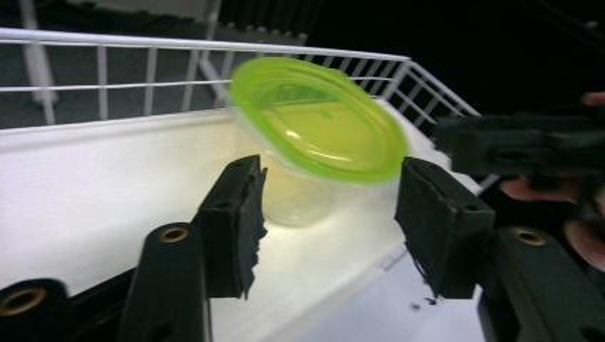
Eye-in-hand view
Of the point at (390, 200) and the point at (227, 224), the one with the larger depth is the point at (390, 200).
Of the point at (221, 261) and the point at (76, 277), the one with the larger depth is the point at (76, 277).
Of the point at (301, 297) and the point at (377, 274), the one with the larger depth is the point at (377, 274).
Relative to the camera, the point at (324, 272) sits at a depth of 0.177 m.
